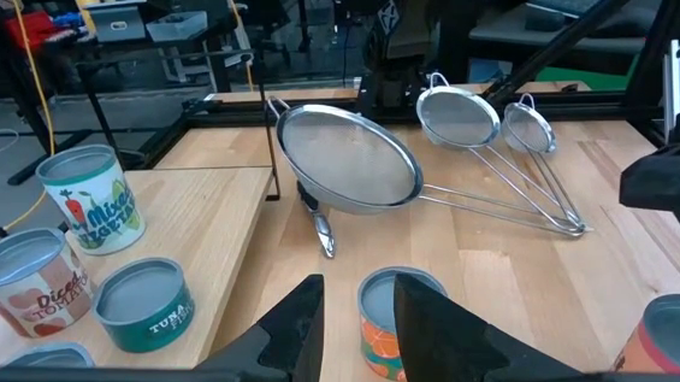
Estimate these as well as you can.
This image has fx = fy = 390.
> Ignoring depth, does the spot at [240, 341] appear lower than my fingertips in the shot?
Yes.
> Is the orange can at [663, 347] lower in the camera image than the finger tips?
Yes.
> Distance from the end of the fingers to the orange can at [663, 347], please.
20.7 cm in a straight line.
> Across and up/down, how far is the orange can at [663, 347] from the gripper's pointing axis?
Move 17.5 cm right and 8.0 cm down.
